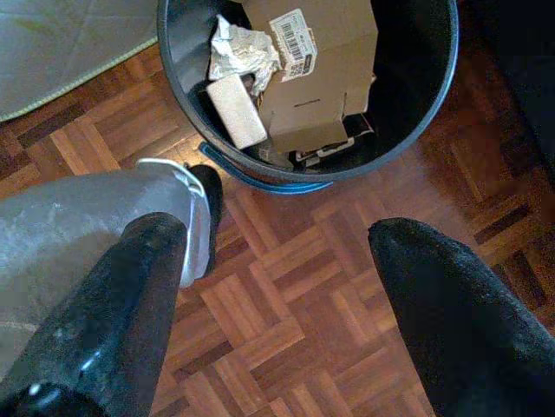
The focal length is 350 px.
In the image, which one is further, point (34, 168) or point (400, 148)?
point (34, 168)

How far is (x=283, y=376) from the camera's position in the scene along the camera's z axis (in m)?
0.669

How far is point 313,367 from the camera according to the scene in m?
0.669

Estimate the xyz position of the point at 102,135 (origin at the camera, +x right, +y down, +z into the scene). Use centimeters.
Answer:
(-30.6, -12.3, 61.3)

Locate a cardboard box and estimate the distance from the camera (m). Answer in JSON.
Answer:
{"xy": [316, 78], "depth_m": 0.440}

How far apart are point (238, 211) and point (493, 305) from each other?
59.1 cm

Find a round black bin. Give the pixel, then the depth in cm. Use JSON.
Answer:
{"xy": [433, 103], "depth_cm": 33.8}

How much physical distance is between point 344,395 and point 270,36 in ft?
2.110

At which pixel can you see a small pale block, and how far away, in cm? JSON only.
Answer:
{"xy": [236, 110], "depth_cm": 40.8}

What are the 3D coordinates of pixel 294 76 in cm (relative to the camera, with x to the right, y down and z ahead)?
(2.3, -17.1, 46.4)

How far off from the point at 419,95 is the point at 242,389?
0.592 m

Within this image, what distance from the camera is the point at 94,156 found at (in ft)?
2.022

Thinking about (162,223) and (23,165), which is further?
(23,165)

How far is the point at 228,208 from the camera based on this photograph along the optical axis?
64.0cm

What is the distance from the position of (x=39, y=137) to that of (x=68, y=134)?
0.162 feet

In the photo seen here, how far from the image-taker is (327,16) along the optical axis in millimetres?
421

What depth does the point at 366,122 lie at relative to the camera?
16.88 inches

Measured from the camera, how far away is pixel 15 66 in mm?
478

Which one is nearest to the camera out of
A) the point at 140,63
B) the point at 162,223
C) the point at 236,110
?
the point at 162,223

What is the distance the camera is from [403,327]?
3.57 inches
